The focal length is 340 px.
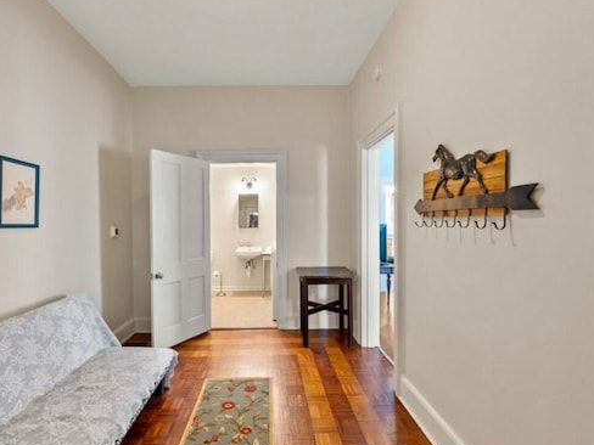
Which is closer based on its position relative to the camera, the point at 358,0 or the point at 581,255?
the point at 581,255

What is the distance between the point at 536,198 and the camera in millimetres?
1261

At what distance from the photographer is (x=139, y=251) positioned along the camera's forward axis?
3749mm

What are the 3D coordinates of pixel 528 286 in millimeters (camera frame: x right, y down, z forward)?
(831, 233, 1284)

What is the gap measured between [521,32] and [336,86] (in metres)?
2.79

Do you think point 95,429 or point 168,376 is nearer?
point 95,429

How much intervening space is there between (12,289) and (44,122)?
1.16 m

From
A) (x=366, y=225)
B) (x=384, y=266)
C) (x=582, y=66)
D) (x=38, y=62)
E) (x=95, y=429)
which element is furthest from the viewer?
(x=384, y=266)

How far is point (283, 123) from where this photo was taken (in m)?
3.91

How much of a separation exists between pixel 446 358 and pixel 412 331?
44 cm

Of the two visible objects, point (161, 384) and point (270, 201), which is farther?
point (270, 201)

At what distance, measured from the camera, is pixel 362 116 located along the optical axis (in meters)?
3.46

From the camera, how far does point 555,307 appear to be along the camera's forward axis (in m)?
1.18

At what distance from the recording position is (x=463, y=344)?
5.54 feet

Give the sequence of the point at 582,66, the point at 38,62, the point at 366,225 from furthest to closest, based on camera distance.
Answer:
the point at 366,225
the point at 38,62
the point at 582,66

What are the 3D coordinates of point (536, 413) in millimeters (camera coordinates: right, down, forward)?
(829, 672, 1236)

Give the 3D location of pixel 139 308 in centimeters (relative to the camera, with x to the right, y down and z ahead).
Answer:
(-183, 100, 373)

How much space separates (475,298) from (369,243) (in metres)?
1.91

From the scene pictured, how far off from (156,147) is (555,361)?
383 cm

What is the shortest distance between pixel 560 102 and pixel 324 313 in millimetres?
3184

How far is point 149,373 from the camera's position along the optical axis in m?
2.04

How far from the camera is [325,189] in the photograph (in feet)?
13.0

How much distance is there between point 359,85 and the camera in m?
3.54
